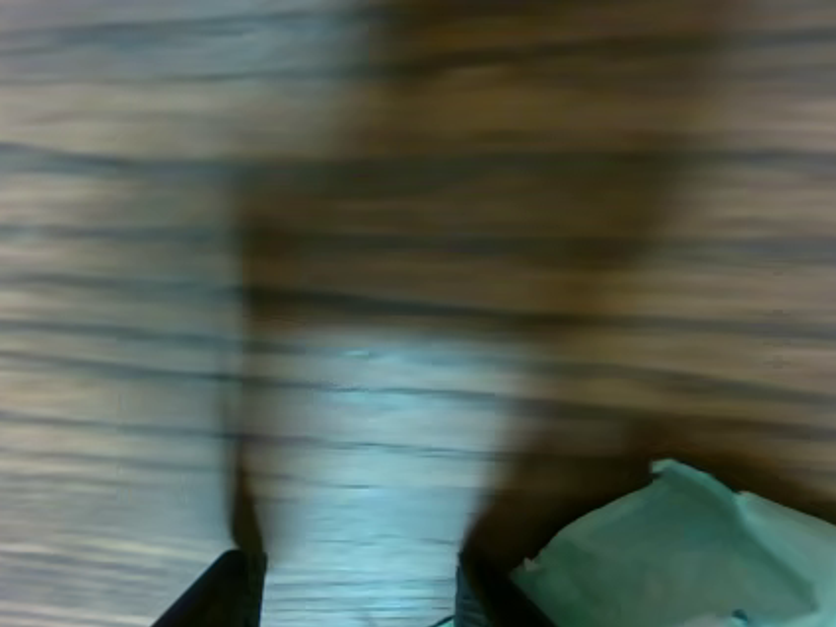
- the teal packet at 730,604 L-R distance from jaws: Right by 1.9 in.
